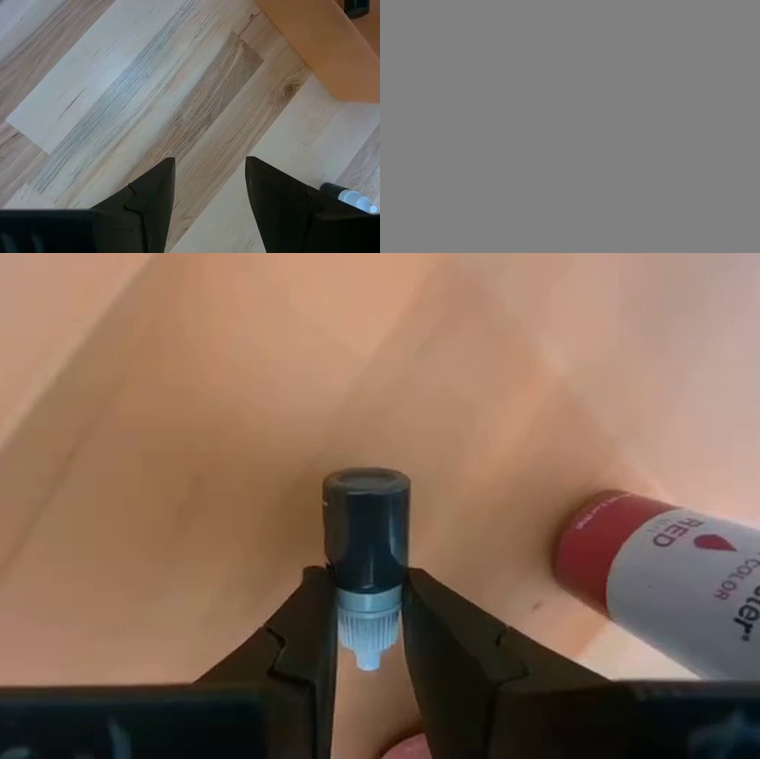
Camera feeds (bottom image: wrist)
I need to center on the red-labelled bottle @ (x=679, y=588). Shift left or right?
Right

